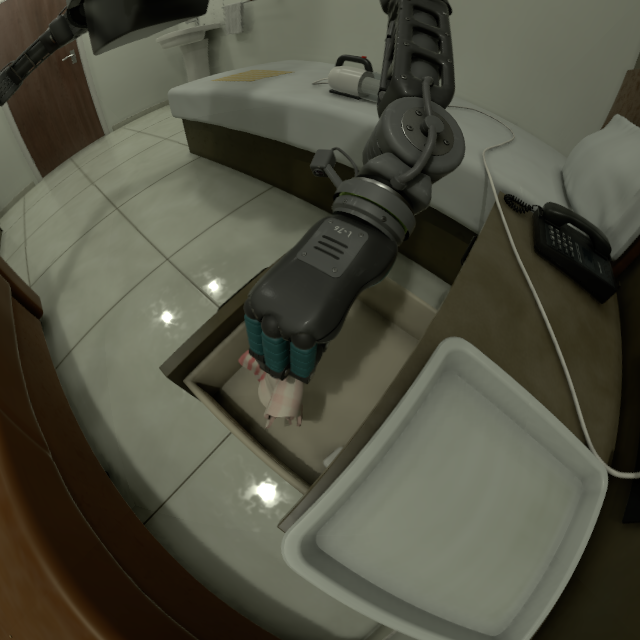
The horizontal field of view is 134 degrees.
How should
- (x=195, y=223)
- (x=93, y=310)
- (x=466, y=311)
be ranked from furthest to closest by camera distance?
(x=195, y=223), (x=93, y=310), (x=466, y=311)

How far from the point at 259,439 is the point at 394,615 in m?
0.285

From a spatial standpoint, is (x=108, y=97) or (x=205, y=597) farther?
(x=108, y=97)

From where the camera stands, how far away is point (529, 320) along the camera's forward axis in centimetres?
30.6

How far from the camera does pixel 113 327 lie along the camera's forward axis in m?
0.721

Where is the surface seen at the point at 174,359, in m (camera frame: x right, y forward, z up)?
(-0.170, 0.288, -0.046)

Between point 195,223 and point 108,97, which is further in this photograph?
point 108,97

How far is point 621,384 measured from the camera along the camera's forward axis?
255 mm

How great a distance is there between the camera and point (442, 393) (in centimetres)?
25.2

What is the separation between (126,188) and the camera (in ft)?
3.710

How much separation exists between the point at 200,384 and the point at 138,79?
3295mm

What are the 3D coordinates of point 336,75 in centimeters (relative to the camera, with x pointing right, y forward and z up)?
(5.2, 62.0, 76.9)

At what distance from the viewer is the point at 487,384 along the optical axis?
0.794ft

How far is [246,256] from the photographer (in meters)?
0.879

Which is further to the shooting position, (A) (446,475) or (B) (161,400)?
(B) (161,400)

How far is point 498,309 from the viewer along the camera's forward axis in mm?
312

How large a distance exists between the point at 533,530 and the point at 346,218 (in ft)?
1.207

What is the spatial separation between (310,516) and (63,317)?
113.3 centimetres

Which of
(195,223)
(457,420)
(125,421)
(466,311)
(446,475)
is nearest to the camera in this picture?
(446,475)

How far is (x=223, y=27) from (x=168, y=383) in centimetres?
278.1

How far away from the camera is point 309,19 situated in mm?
1003

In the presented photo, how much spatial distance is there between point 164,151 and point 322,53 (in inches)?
48.36

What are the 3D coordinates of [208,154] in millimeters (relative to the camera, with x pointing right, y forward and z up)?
(-599, 1204, 890)
